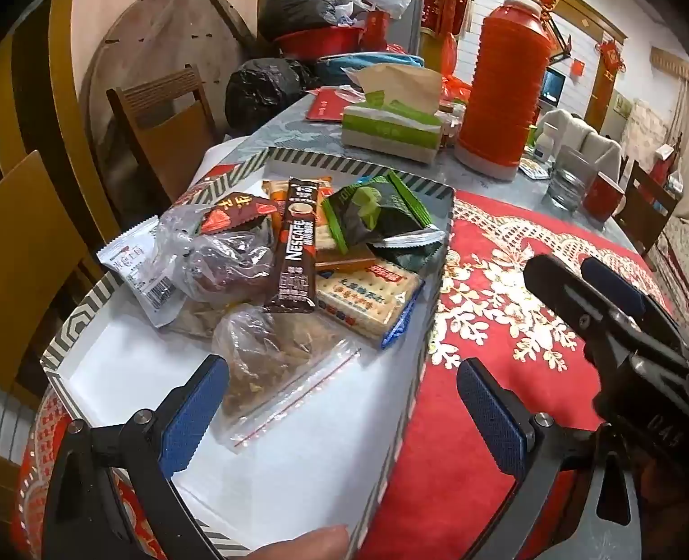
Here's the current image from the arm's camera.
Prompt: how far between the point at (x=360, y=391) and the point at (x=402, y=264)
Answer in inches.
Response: About 3.7 inches.

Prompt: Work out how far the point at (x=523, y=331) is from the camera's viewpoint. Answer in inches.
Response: About 7.6 inches.

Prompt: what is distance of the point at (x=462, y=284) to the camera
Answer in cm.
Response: About 22.4 centimetres.

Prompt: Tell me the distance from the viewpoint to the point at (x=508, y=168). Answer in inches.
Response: About 15.4 inches.

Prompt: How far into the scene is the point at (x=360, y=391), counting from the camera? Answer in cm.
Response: About 15.6 centimetres.

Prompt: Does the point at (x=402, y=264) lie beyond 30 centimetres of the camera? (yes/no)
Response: No.

